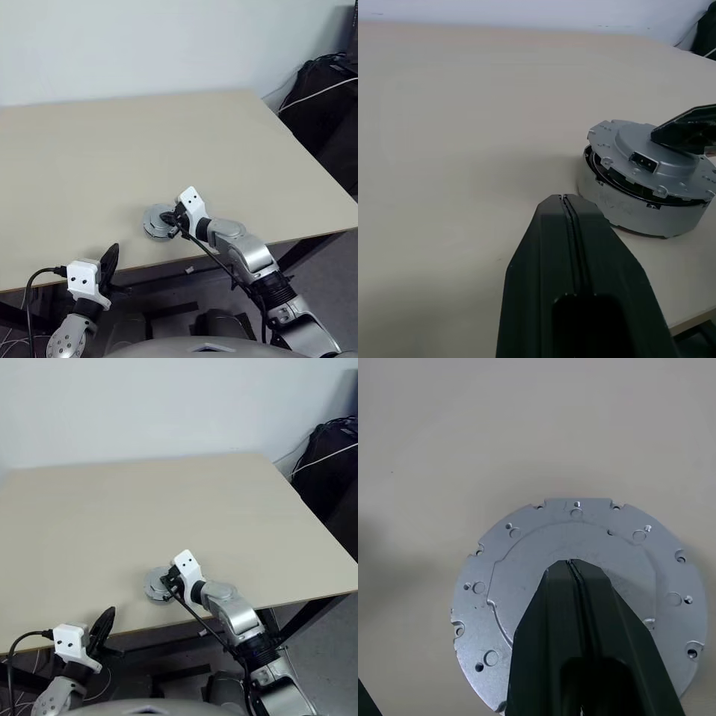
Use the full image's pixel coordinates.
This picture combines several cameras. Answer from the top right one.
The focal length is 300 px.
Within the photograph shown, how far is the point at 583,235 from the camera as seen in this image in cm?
6.9

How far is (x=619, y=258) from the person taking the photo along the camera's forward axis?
0.212 ft

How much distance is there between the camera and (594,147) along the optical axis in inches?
7.45

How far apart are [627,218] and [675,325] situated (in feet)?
0.207

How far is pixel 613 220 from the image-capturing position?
0.615 feet

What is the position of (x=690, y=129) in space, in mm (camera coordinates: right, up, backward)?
(91, 29, -172)

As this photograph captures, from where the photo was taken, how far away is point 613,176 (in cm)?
18.2

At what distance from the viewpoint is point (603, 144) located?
0.190 meters

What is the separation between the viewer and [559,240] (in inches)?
2.71

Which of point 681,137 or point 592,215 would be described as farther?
point 681,137

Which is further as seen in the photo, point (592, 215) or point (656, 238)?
point (656, 238)

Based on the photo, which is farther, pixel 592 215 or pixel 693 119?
pixel 693 119

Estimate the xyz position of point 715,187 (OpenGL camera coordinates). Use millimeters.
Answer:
(111, -6, -182)

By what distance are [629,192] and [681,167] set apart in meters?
0.034

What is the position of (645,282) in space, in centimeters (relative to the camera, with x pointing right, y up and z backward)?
(2.3, -2.2, -6.2)

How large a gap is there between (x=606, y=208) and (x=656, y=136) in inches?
2.20

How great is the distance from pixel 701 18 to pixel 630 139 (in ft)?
3.740

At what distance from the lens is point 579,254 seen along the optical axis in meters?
0.065

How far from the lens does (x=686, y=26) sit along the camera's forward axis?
1031 millimetres

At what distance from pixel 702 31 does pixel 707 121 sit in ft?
3.712
